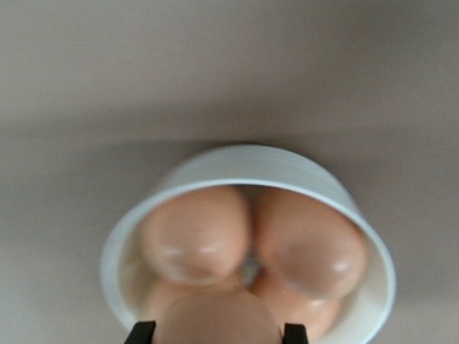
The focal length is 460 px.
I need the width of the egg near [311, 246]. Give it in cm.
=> 4.7
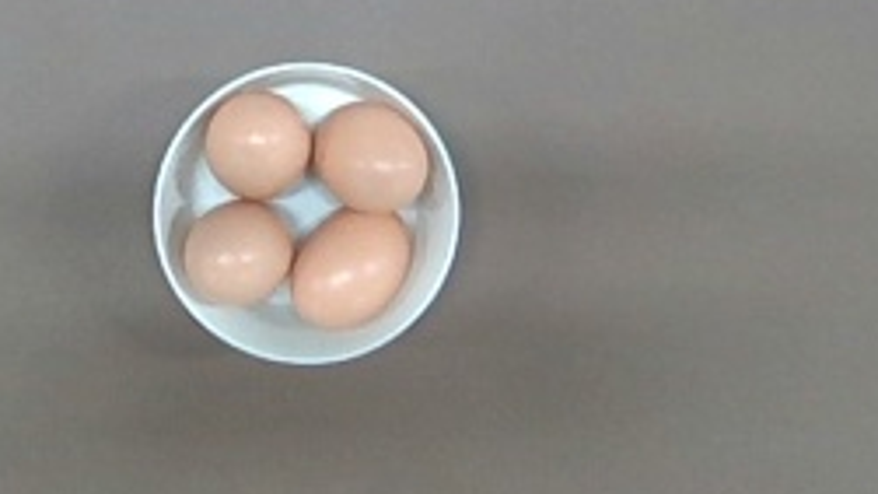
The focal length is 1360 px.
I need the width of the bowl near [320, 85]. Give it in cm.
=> 12.1
